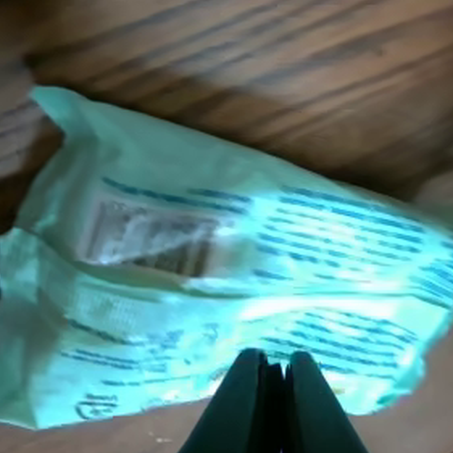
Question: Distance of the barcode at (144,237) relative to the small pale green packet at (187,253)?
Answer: Around 1.0 centimetres.

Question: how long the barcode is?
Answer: It's about 2.3 centimetres long.

